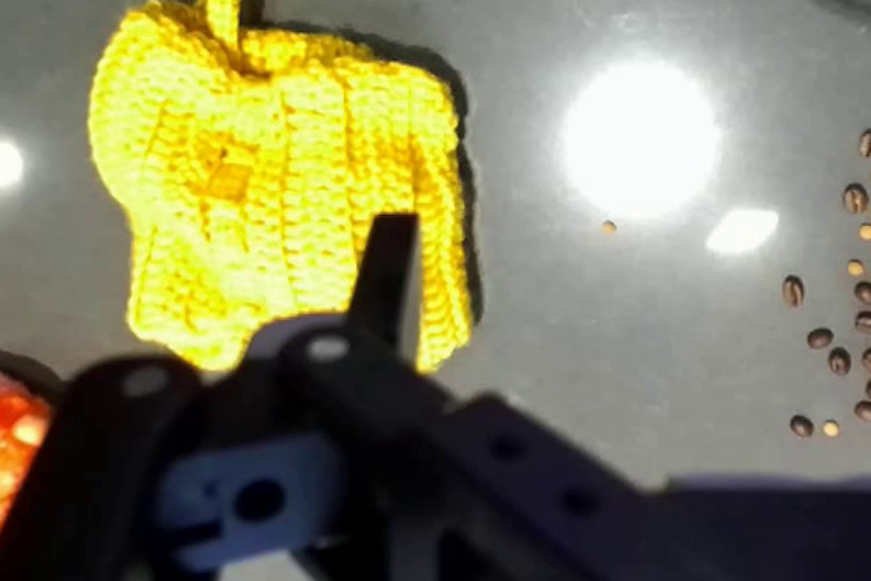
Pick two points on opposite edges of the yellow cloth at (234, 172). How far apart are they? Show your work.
Physical span ≈ 15.4 cm
Edges: (105, 182), (456, 157)
Span in the image = √((456 - 105)² + (182 - 157)²) = 352 px
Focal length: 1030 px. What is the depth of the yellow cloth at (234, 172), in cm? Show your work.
Depth = focal length × physical span / span in the image = 1030 × 15.4 / 352 = 45.1 cm
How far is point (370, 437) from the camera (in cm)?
9.8
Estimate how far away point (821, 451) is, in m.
0.440
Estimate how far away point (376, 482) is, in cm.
9.8
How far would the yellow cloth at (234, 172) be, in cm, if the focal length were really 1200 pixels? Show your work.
Depth = focal length × physical span / span in the image = 1200 × 15.4 / 352 = 52.5 cm
